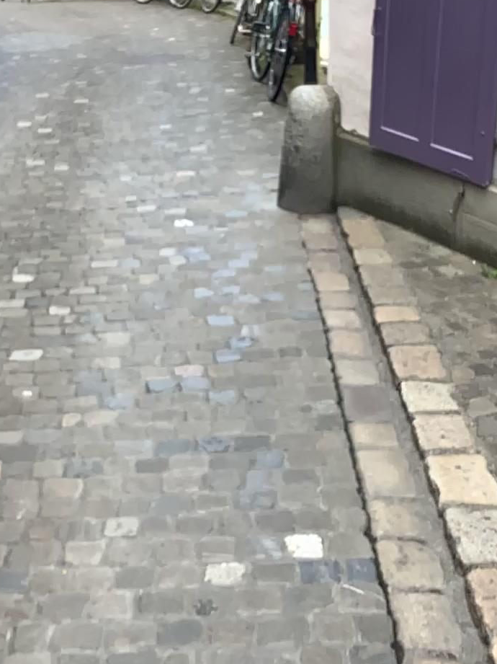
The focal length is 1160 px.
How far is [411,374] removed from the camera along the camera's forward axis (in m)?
3.53

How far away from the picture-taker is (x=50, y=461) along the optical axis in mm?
3124

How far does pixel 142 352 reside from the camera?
3.81 m

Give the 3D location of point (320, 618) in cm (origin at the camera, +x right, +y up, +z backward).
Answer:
(15, -59, -247)

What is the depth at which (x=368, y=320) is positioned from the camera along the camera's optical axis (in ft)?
13.0

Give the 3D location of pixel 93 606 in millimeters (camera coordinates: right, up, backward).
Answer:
(-330, -582, -2502)

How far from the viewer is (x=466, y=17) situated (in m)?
4.22

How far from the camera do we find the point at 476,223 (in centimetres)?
444

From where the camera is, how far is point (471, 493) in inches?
113

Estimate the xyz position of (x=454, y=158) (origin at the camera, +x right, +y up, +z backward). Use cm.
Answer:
(79, 67, -444)

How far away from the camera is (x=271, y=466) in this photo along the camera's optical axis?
10.1 feet

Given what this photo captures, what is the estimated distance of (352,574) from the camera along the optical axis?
2609mm
